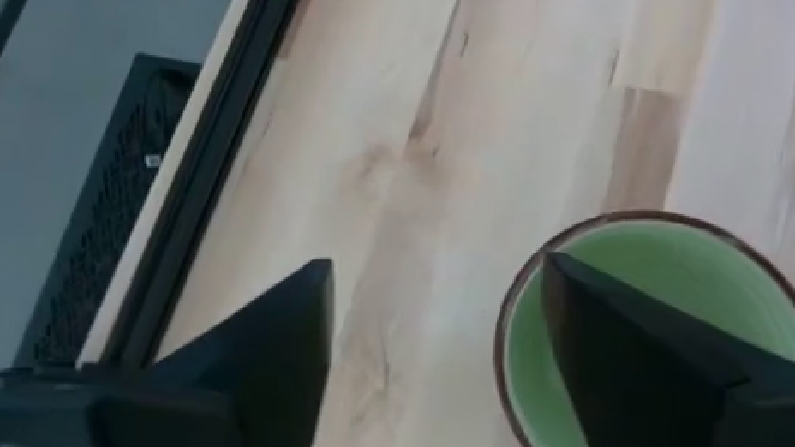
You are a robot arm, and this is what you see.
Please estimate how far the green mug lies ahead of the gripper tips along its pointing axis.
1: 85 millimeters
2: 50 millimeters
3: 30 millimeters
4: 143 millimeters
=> 2
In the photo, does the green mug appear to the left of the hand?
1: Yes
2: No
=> 2
